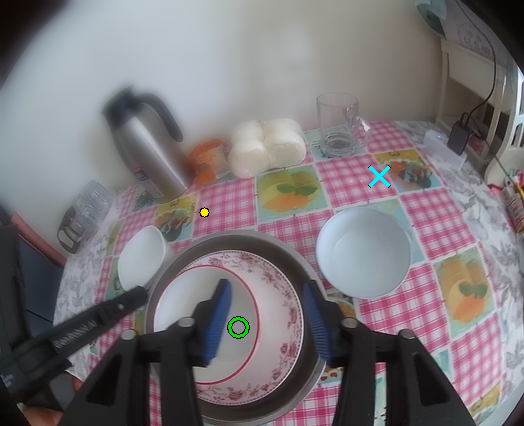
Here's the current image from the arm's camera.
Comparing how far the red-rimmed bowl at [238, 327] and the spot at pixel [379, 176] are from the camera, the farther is the spot at pixel [379, 176].
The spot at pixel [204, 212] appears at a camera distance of 37.0 cm.
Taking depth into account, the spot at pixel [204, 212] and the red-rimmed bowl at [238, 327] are 23.2 cm apart.
